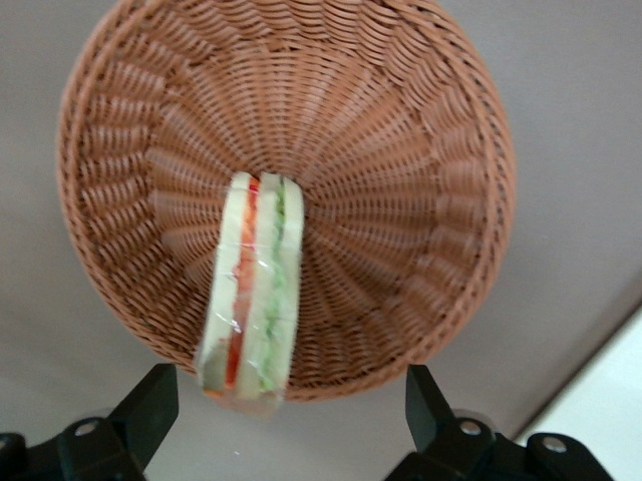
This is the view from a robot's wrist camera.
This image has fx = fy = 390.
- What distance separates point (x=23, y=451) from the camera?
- I'd say 102 millimetres.
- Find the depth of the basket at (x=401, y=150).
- Close to 267 millimetres.
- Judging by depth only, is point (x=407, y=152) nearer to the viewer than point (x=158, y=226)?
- Yep.
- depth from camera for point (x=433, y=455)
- Close to 91 millimetres.
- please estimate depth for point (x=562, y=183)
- About 267 millimetres.
